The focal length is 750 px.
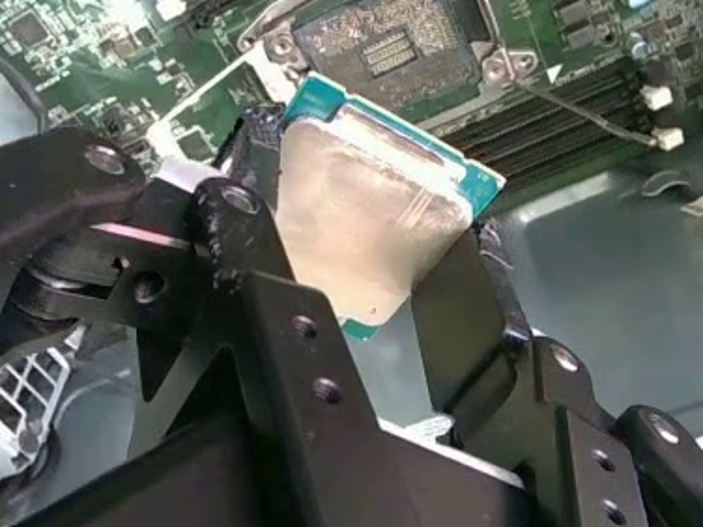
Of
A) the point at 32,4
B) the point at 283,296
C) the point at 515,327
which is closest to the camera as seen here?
the point at 283,296

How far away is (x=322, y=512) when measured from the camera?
6.4 cm

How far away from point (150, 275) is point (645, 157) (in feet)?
0.88

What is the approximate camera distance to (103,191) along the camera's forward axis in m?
0.10

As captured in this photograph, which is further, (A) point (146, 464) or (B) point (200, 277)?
(B) point (200, 277)

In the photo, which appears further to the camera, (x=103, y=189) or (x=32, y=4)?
(x=32, y=4)

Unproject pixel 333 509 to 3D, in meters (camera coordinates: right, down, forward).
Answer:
(-0.002, 0.021, 0.065)

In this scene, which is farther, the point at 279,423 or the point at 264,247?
the point at 264,247

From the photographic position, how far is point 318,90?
13.5cm

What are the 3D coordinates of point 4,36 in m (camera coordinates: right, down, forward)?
(-0.136, -0.089, 0.282)

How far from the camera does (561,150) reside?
318 mm

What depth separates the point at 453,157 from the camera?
144 millimetres

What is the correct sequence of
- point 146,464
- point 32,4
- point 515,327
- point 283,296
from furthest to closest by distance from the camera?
point 32,4 > point 515,327 > point 283,296 > point 146,464

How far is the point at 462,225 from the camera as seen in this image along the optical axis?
0.15 metres

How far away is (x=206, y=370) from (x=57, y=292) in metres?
0.03

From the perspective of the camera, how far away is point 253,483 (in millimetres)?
72

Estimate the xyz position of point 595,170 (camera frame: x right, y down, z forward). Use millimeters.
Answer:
(105, -40, 326)

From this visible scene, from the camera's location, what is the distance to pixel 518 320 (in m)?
0.13

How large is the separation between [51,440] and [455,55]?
0.848ft

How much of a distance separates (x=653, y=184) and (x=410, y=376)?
0.13 metres

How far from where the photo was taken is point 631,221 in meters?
0.30

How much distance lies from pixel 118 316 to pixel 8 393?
0.816ft
